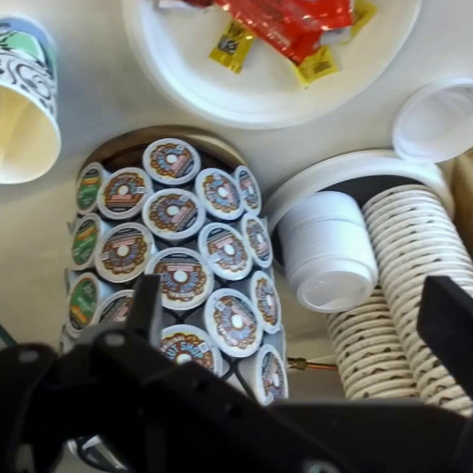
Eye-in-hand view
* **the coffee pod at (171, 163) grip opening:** 2 in.
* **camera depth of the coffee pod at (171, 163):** 17 in.
